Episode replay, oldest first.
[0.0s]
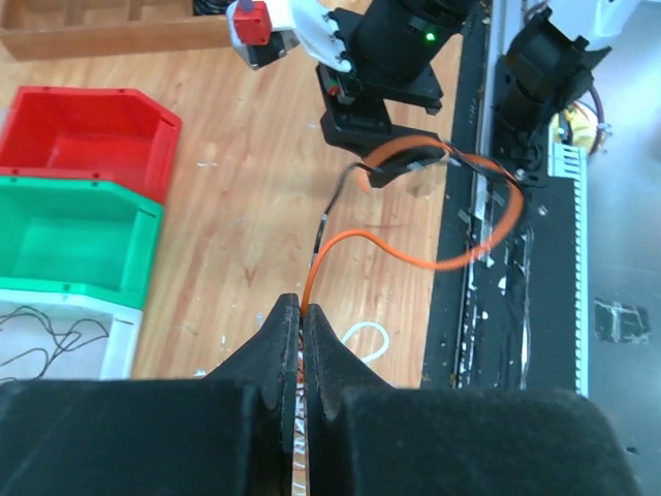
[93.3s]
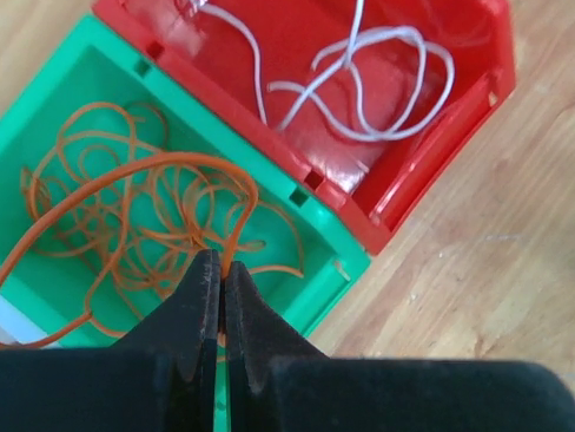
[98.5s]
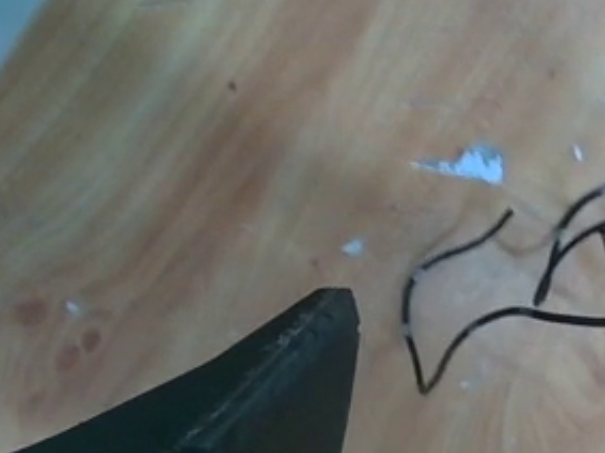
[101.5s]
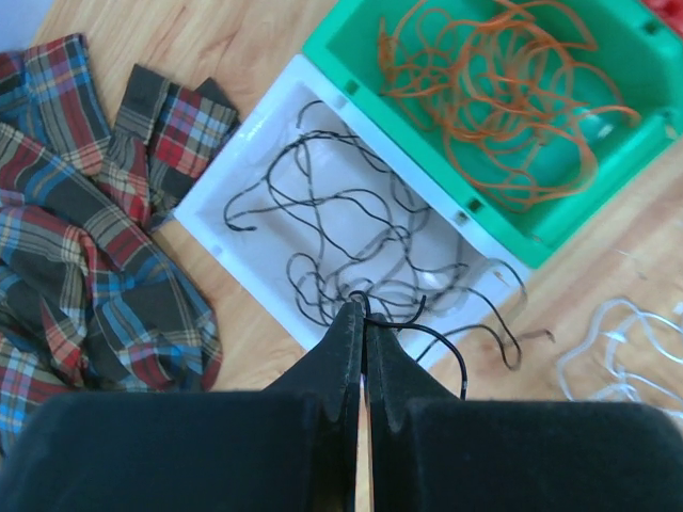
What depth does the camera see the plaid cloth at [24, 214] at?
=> approximately 0.365 m
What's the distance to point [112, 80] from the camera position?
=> approximately 0.368 m
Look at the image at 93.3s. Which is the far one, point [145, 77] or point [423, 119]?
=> point [423, 119]
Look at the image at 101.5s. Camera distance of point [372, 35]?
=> approximately 0.257 m
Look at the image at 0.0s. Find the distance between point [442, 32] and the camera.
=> approximately 0.282 m
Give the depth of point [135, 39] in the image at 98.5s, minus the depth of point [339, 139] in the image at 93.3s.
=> -0.132 m
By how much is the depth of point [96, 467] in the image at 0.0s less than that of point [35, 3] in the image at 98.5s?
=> 0.103 m
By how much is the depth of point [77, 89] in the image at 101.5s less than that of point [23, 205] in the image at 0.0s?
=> 0.119 m
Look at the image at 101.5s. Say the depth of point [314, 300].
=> approximately 0.297 m
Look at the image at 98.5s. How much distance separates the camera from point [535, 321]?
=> approximately 0.189 m
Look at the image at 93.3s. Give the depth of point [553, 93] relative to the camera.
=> approximately 0.318 m
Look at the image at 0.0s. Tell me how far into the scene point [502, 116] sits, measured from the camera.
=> approximately 0.572 m
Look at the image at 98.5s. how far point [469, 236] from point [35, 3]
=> approximately 0.089 m
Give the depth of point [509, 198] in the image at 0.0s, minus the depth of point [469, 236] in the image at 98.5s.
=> 0.367 m
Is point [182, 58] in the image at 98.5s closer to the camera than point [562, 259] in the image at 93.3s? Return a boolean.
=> true
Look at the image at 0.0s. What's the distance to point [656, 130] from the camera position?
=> approximately 0.593 m
